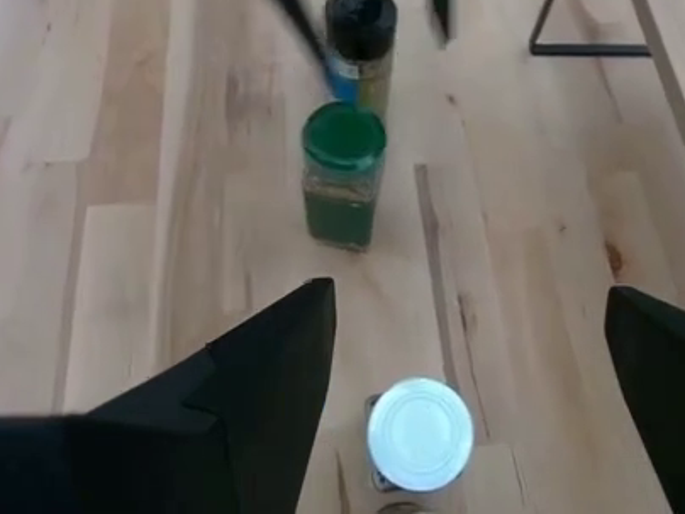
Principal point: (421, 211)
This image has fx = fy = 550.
Question: Vector, fingertips to the white lid, camera axes x right, y down, z forward, cm.
Answer: [-1.2, 7.0, 12.2]

Question: Give the dark-lidded jar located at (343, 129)'s location relative to the fingertip point as (x, y, z) in cm; axes follow the camera with x right, y down, z forward.
Answer: [-5.2, -6.2, 18.0]

